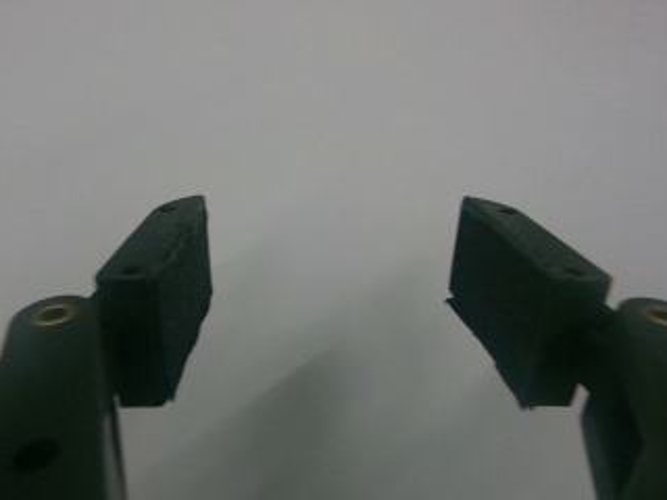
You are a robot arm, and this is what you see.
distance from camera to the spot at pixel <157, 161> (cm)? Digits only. 17.5
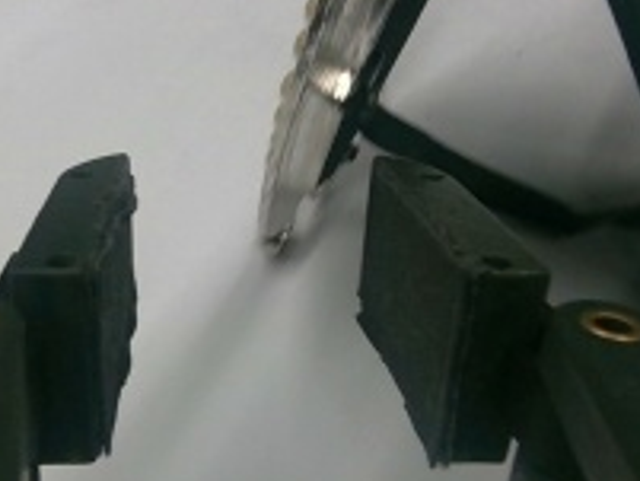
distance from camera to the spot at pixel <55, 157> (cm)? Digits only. 23.0
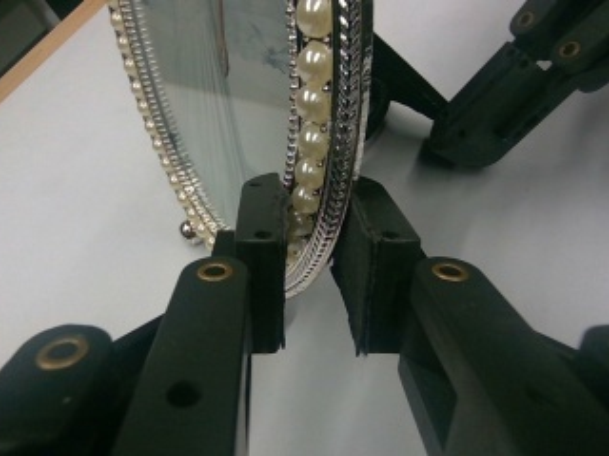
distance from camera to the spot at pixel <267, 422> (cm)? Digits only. 13.9
